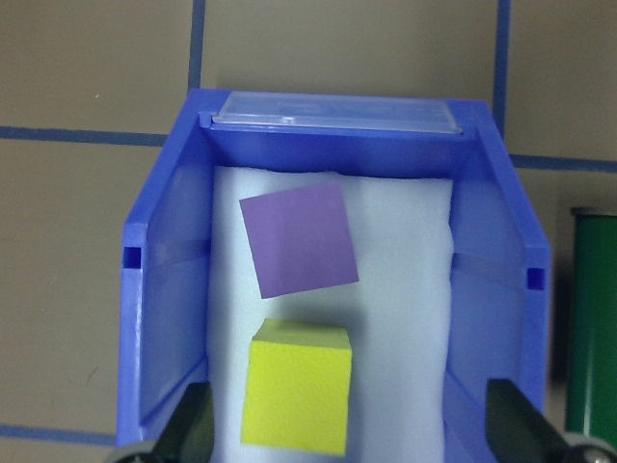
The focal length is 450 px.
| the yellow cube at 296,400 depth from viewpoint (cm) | 25 |
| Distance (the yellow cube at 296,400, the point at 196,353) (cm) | 8 |
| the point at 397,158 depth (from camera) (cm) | 30 |
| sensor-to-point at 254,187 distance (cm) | 31 |
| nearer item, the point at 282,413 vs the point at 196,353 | point at 282,413 |
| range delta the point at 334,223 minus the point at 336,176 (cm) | -4 |
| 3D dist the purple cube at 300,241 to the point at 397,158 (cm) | 9 |
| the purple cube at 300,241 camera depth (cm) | 27 |
